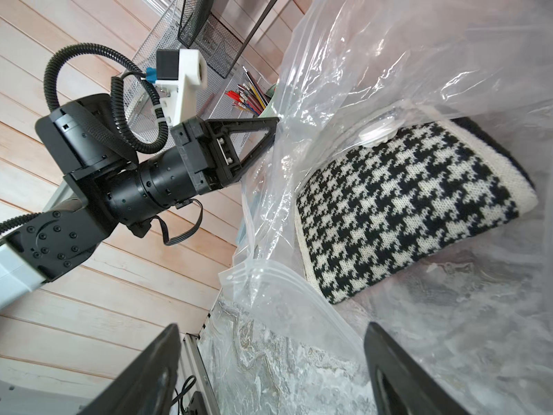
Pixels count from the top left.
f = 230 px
Distance of the houndstooth blanket at (404,201) relative to the round white valve at (377,133)?
Answer:
Approx. 84 mm.
What's the depth to the round white valve at (377,133)?
Answer:
Approx. 263 mm.
What distance is there between the spot at (255,92) and the spot at (26,67)?
Answer:
Approx. 521 mm.
The spot at (548,302) closer than 100 mm to the lens? Write 1 for yes and 0 for no.
Answer:
0
Compute the depth of the houndstooth blanket at (404,201) in camera coordinates.
Answer:
Approx. 222 mm.
Between the spot at (1,289) and the spot at (198,362), how far is it?
Answer:
Approx. 431 mm.
Which one's further back, the spot at (26,67) or the spot at (1,289)?
Answer:
The spot at (26,67).
From where this photo was taken, how far away is the spot at (198,362)?
Answer:
Approx. 551 mm.
